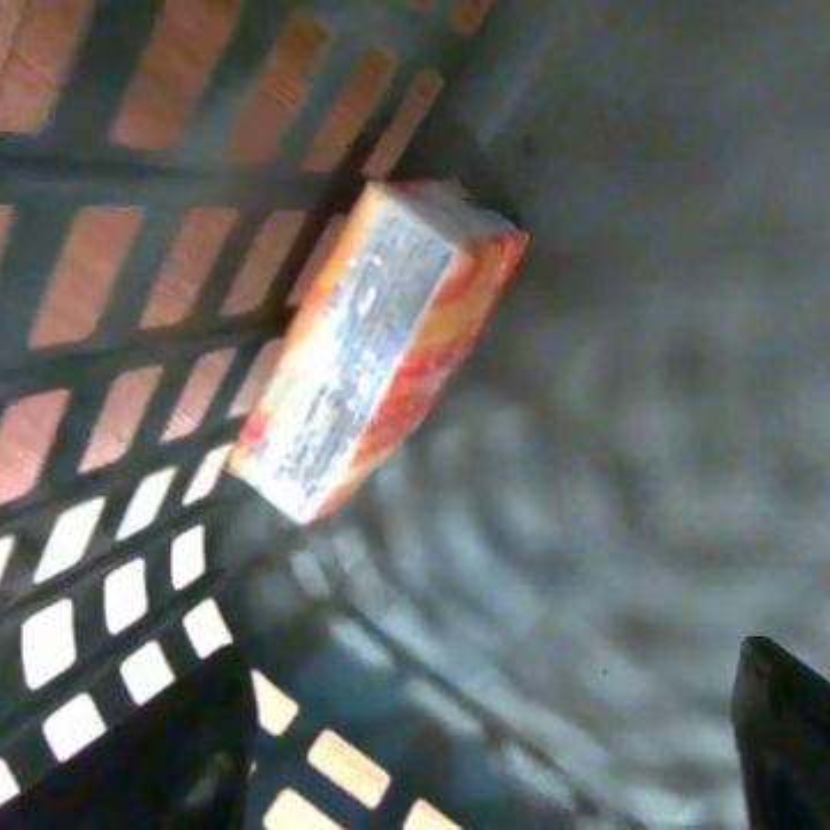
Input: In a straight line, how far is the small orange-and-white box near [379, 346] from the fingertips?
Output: The gap from the gripper tips to the small orange-and-white box near [379, 346] is around 76 mm.
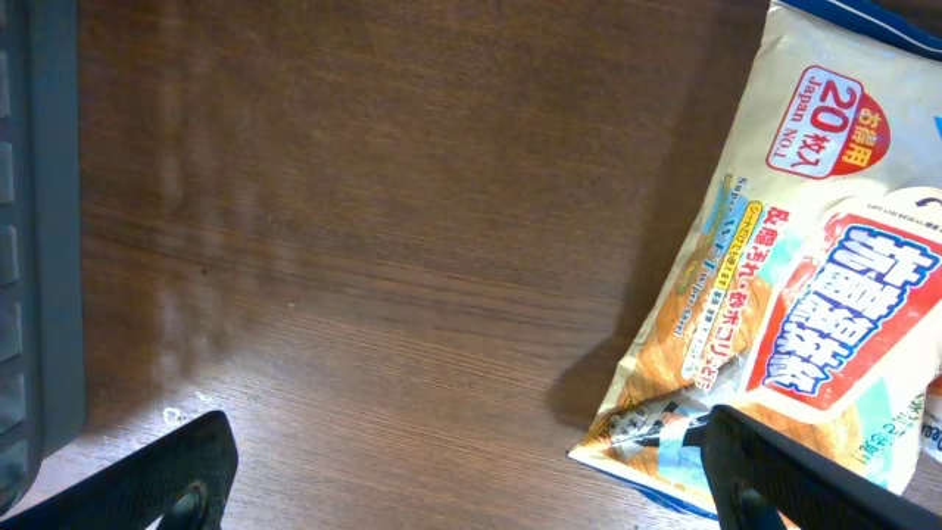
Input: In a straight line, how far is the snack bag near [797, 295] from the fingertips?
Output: The gap from the gripper tips to the snack bag near [797, 295] is around 161 mm.
